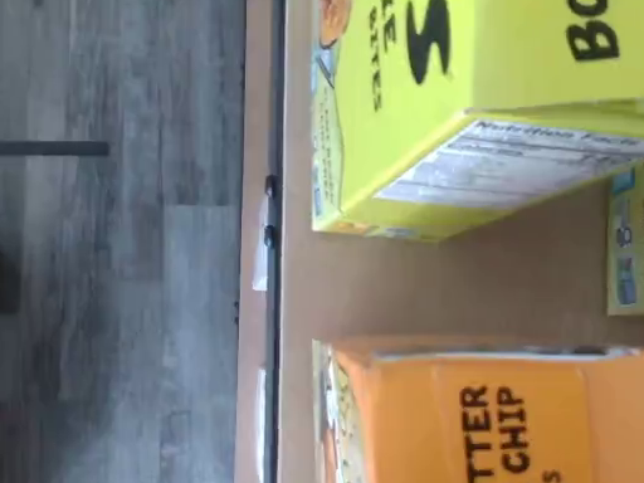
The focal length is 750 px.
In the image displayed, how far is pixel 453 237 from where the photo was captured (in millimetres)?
286

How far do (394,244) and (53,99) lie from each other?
835 millimetres

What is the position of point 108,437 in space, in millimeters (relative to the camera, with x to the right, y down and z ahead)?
(-266, 244, 945)

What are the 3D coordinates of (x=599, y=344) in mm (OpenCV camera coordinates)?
(105, 39, 289)

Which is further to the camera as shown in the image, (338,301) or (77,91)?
(77,91)

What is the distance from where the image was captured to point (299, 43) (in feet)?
0.943

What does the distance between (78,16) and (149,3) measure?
0.094 metres

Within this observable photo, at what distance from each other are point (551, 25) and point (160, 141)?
0.920 m

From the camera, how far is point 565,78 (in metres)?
0.133

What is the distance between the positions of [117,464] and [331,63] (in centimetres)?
81.9

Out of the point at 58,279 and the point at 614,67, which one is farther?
the point at 58,279

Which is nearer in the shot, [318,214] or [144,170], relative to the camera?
[318,214]

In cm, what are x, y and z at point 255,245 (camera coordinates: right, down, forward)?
(-8.0, 0.5, 91.8)

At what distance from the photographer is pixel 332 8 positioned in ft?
0.782

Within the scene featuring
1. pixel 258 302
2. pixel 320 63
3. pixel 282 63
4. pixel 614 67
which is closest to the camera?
pixel 614 67

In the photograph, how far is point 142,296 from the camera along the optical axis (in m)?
0.979

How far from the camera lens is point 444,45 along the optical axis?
0.145 m

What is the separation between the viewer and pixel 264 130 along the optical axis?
95.4 centimetres

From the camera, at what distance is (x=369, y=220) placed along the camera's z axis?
24.4 cm

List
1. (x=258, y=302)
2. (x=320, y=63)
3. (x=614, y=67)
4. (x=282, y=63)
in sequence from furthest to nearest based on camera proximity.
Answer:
1. (x=258, y=302)
2. (x=282, y=63)
3. (x=320, y=63)
4. (x=614, y=67)

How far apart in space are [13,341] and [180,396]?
0.218 m

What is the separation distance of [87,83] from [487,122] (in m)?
0.955

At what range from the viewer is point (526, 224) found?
29.1 cm
